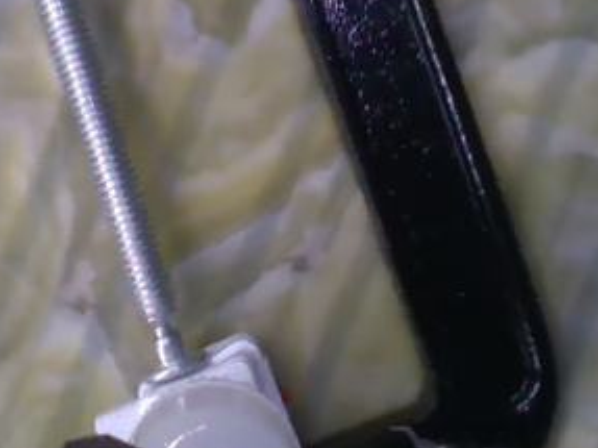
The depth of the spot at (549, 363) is 13.2 in.
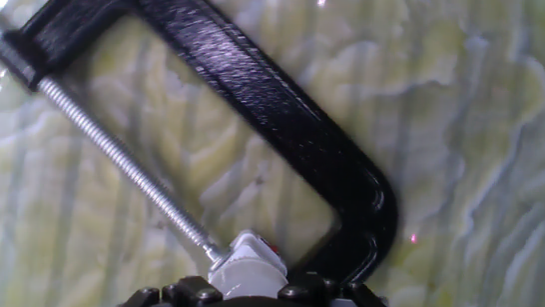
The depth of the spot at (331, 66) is 13.3 in.
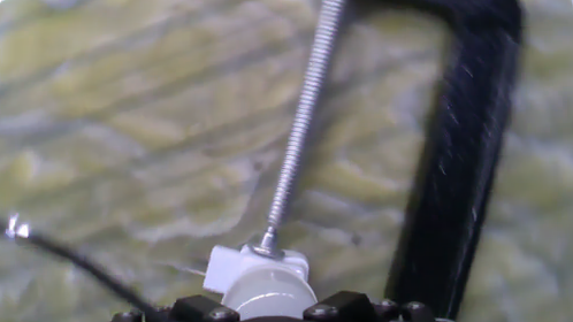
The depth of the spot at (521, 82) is 13.6 in.
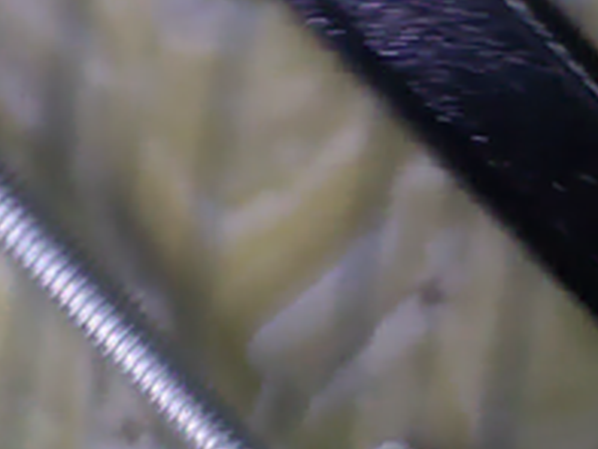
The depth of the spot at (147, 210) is 13.5 in.
